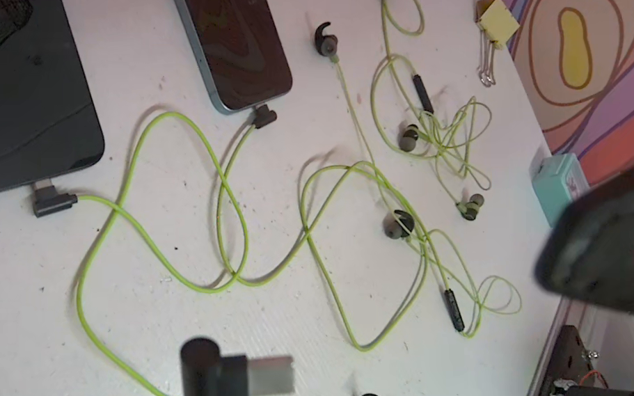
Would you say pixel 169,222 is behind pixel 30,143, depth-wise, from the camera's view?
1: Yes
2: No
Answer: 1: Yes
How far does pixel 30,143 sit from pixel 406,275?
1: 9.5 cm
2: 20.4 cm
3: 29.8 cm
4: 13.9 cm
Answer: 3: 29.8 cm
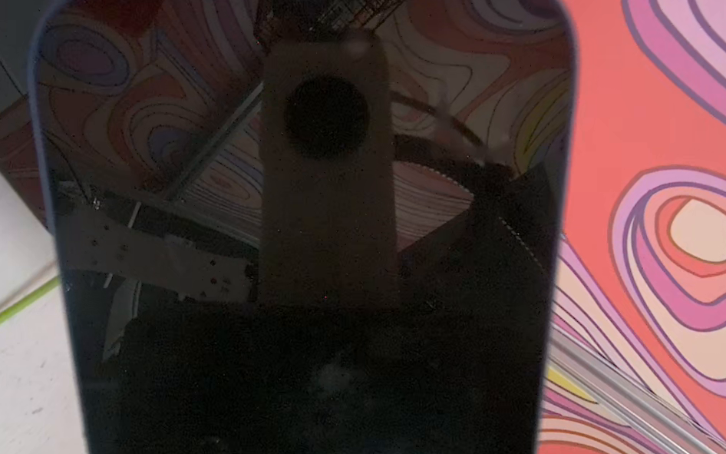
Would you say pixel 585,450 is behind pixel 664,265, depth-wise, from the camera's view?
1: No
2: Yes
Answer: 2: Yes
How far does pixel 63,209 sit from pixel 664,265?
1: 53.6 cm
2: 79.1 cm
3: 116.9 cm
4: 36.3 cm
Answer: 1: 53.6 cm
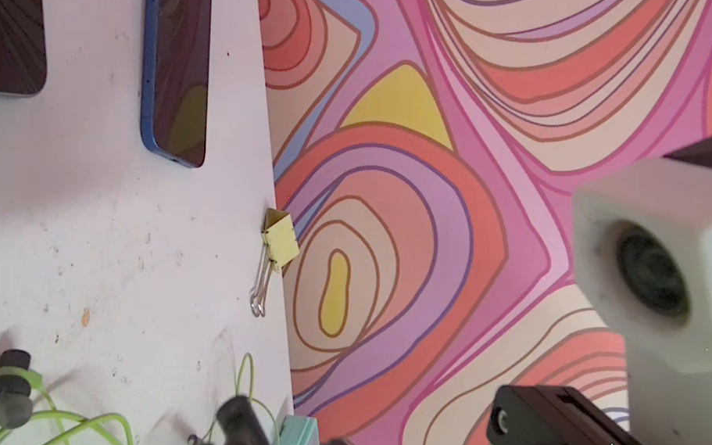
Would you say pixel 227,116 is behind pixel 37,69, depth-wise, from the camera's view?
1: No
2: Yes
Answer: 2: Yes
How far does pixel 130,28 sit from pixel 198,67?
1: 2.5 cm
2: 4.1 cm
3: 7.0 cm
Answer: 3: 7.0 cm
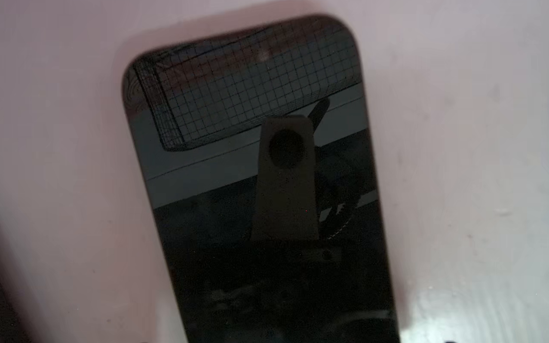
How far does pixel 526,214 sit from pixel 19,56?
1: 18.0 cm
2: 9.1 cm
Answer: 1: 18.0 cm
